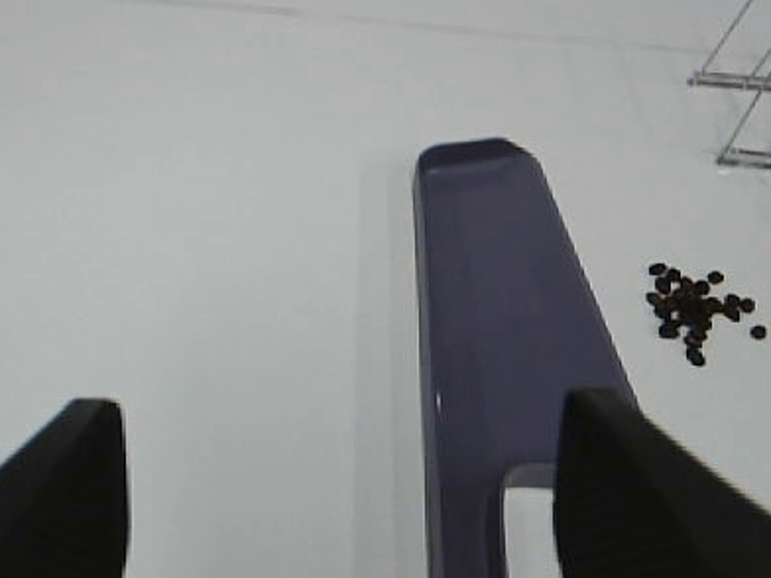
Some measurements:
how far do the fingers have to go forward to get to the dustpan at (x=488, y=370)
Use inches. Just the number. 12.4
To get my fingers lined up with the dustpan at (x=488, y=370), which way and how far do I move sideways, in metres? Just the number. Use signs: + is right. 0.079
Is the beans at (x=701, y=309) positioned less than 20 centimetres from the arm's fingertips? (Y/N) N.
